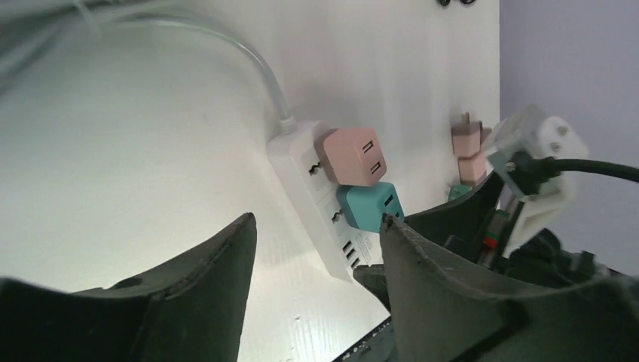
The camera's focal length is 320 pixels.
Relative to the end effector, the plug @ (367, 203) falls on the right.
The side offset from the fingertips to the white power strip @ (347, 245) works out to 25 mm to the right.
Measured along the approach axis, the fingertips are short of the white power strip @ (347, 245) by 61 mm.
